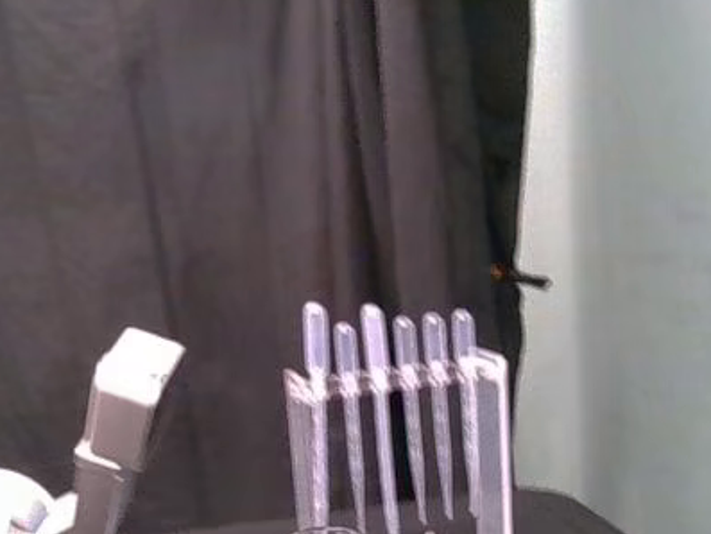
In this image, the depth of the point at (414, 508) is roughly 726 mm.
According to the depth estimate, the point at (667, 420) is 1042 mm from the camera.
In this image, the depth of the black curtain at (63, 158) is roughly 1162 mm.
